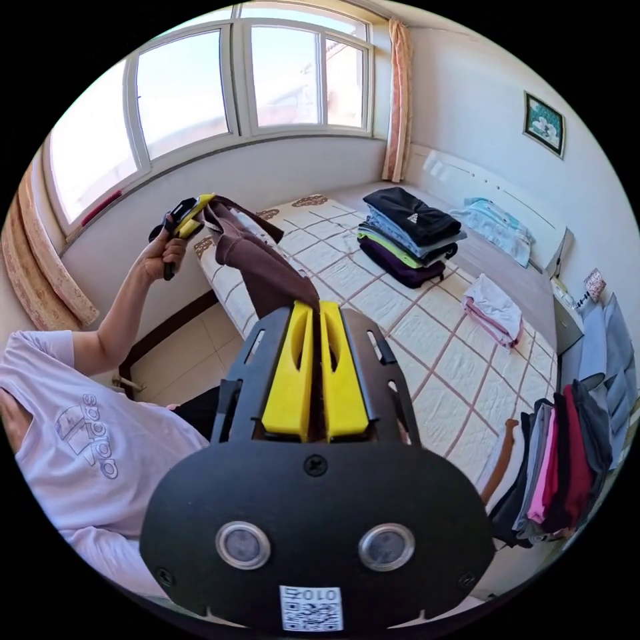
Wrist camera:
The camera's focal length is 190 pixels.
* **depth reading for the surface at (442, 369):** 487 mm
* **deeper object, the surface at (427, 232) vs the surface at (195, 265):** the surface at (195, 265)
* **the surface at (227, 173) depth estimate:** 814 mm
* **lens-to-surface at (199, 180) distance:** 738 mm
